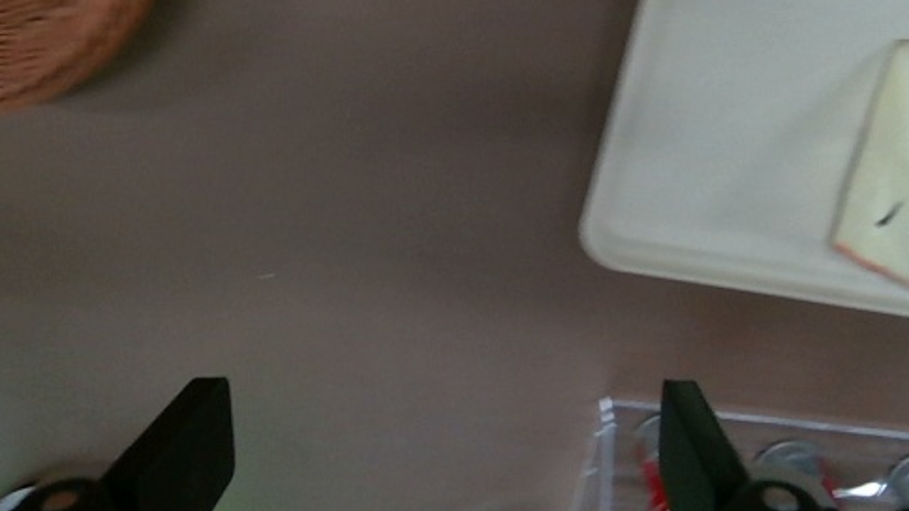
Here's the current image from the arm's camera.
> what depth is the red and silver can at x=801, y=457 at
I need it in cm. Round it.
~57 centimeters
